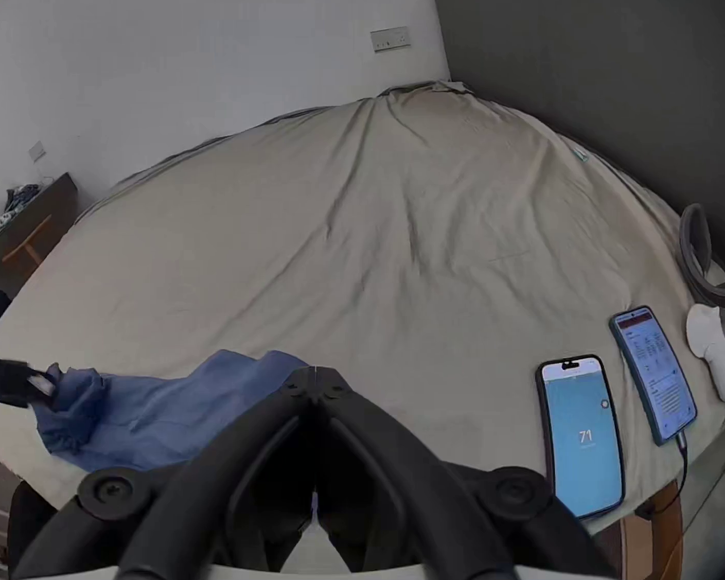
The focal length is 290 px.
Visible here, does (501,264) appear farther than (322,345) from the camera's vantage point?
Yes

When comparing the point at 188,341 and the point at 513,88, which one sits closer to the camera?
the point at 188,341

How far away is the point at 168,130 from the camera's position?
1096 mm

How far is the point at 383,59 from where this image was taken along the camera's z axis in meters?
1.05

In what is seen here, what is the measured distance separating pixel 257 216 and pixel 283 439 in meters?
0.56

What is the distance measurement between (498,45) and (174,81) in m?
1.38

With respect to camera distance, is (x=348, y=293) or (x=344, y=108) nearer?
(x=348, y=293)

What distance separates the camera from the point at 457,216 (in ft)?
1.48

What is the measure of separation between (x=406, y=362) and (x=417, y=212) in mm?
267

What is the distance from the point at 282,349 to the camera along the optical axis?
338 millimetres

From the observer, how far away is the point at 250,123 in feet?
3.85

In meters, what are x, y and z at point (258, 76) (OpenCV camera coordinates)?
(-0.443, -0.954, 1.016)

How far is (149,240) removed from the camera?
600 millimetres

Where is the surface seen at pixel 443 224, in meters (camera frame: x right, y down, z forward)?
(0.129, -0.099, 0.441)

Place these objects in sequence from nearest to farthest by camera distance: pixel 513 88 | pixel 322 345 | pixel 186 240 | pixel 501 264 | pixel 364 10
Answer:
pixel 322 345, pixel 501 264, pixel 186 240, pixel 513 88, pixel 364 10

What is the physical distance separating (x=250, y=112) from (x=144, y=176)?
630 mm

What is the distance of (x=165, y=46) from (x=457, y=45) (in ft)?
4.30

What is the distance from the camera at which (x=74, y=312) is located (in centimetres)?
45.5

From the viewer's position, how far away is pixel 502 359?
284 mm

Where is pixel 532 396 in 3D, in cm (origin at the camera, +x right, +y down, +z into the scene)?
(17.0, 10.7, 25.2)

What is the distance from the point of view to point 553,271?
1.114 feet

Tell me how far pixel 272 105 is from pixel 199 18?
56.7cm

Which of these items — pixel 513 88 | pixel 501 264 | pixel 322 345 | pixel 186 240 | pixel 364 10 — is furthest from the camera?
pixel 364 10
